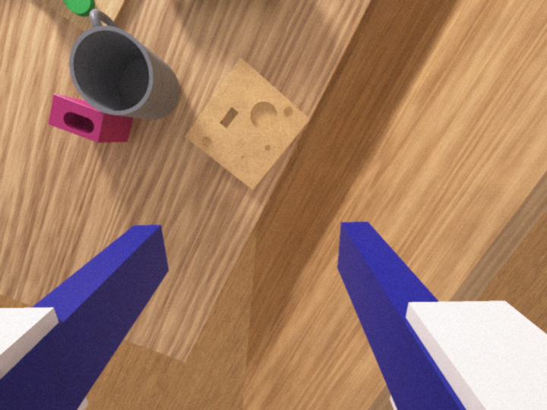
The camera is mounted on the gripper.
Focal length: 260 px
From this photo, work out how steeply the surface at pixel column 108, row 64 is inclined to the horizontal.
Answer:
roughly 89°
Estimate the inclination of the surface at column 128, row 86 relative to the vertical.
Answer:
roughly 90°
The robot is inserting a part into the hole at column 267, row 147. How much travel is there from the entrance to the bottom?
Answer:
roughly 0.4 centimetres
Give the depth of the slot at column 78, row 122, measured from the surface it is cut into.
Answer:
roughly 3.4 centimetres
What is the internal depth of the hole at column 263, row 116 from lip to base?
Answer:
roughly 0.6 centimetres
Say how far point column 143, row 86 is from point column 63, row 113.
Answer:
roughly 11.3 centimetres
